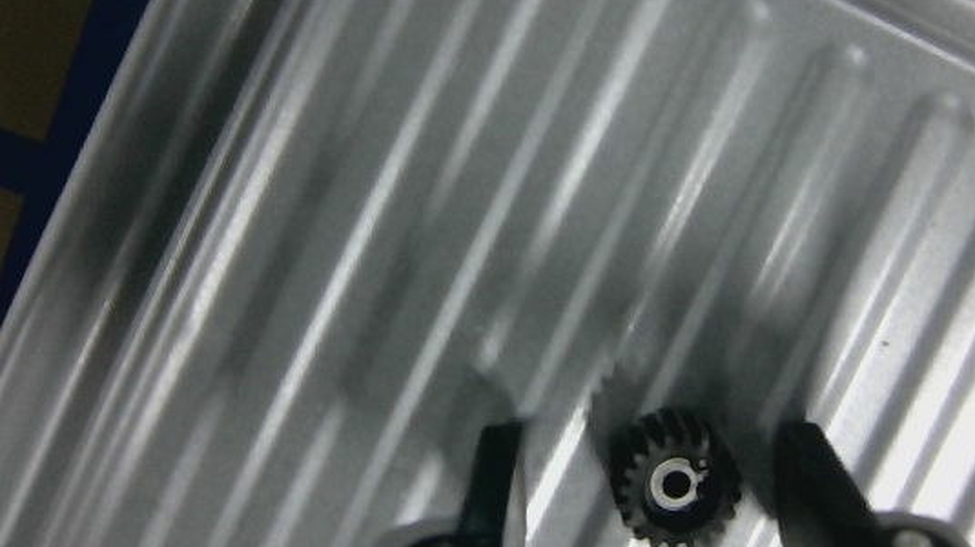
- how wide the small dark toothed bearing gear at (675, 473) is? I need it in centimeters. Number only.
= 2.0
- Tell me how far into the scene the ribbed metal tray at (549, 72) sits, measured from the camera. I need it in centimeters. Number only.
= 15.0
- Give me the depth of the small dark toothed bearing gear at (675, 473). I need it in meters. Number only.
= 0.143
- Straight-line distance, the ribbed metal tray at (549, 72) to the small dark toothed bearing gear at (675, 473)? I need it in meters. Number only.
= 0.072
